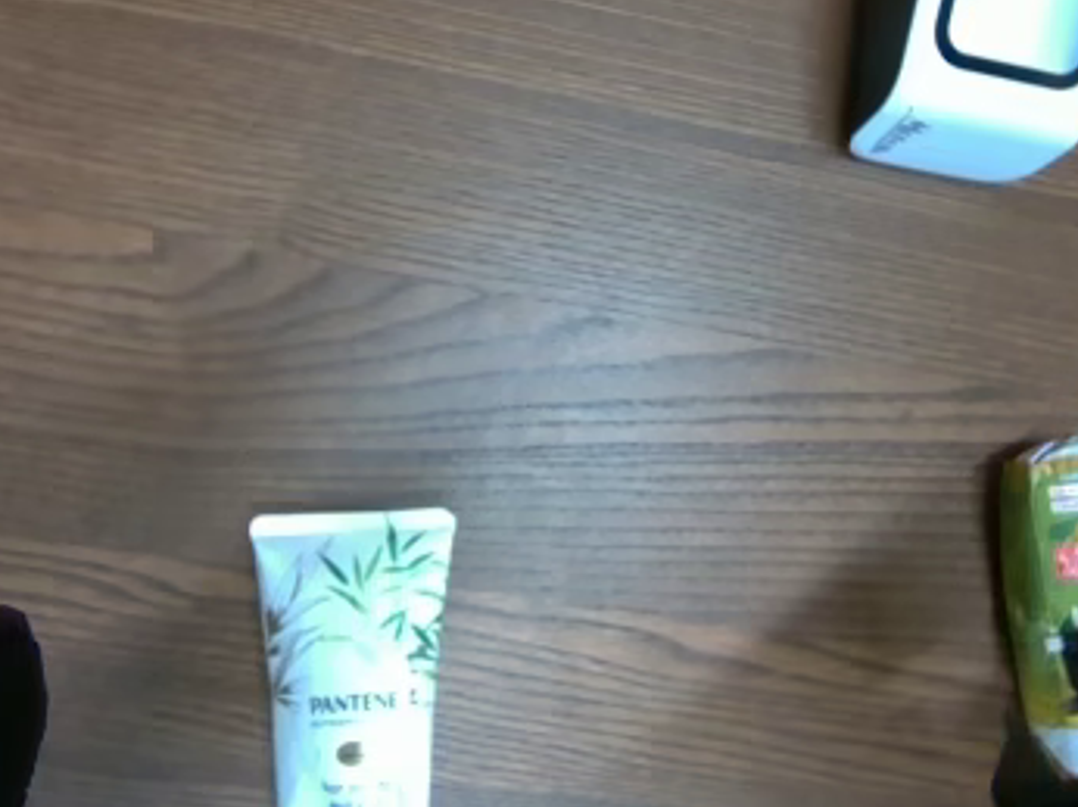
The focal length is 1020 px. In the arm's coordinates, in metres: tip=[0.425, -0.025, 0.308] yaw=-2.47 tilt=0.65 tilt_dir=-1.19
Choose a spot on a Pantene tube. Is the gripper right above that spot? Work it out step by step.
Pantene tube: at (353, 568)
Spot straight below the gripper: (389, 517)
Error right in the image ≈ -0.013 m
Error up in the image ≈ -0.018 m
Image right, in the arm's axes = (cos(yaw), sin(yaw)) = (cos(-2.47), sin(-2.47)) = (-0.783, -0.622)
Image up, in the arm's axes = (-sin(yaw), cos(yaw)) = (0.622, -0.783)
Move = error right × image right + error up × image up = -0.013 × (-0.783, -0.622) + (-0.018) × (0.622, -0.783) = (-0.001, 0.022) m
New position = tip + move = (0.425, -0.025) + (-0.001, 0.022) = (0.424, -0.003) m
Length of the move = √((-0.001)² + 0.022²) = 0.022 m
Lined up (within 0.02 m)? 0.022 ≥ 0.02, so no
